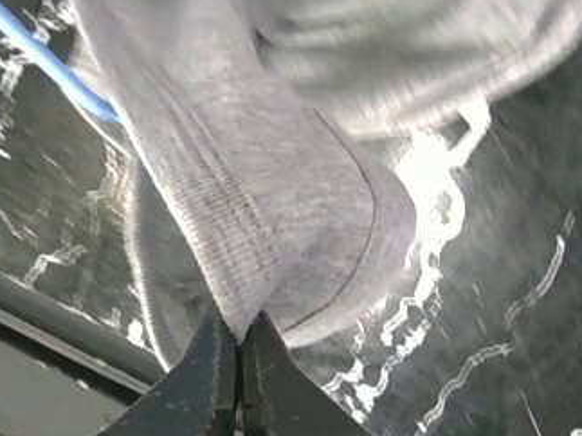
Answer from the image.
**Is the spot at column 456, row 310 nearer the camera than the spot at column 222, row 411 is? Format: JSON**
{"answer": false}

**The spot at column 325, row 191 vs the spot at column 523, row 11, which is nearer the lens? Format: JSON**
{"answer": "spot at column 325, row 191"}

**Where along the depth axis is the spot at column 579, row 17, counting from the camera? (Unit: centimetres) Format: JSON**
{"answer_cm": 22.2}

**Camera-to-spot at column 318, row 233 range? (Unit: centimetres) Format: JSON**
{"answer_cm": 14.0}

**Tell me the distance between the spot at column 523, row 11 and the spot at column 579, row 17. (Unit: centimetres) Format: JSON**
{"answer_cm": 1.7}

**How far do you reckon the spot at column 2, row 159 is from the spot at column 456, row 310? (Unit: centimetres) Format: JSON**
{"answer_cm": 21.8}

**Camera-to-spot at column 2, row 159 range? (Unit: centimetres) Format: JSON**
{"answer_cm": 32.7}

